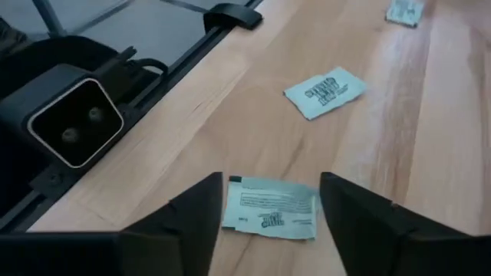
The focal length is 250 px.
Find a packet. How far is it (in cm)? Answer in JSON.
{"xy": [270, 207], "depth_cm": 14.2}
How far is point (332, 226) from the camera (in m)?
0.093
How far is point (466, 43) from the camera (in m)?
0.241
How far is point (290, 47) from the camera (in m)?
0.234
